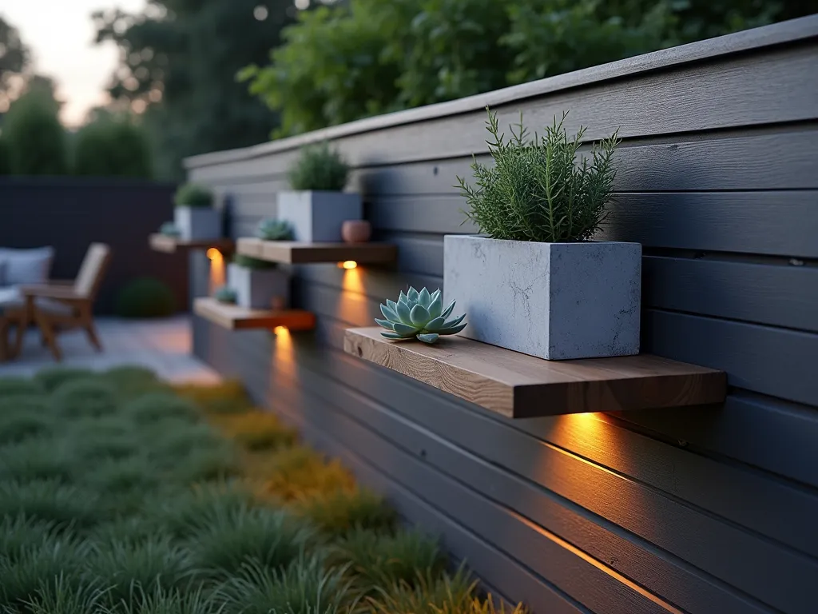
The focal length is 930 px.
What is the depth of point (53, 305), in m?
7.86
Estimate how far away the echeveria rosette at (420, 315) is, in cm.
222.1
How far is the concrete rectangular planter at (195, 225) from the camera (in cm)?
625.0
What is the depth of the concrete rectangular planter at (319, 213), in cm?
378.7
